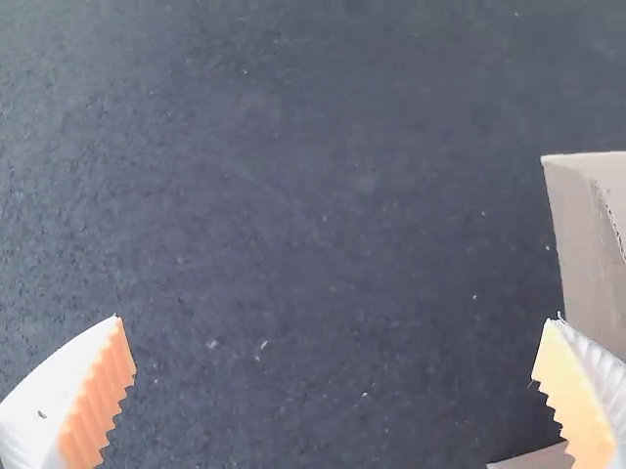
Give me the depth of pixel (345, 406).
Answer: I'd say 25.7 cm.
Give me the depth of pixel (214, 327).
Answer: I'd say 26.5 cm.
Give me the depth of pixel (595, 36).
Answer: I'd say 34.0 cm.
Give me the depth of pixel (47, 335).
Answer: I'd say 25.6 cm.
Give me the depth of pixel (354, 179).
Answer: I'd say 29.2 cm.
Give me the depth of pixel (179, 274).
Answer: I'd say 27.2 cm.
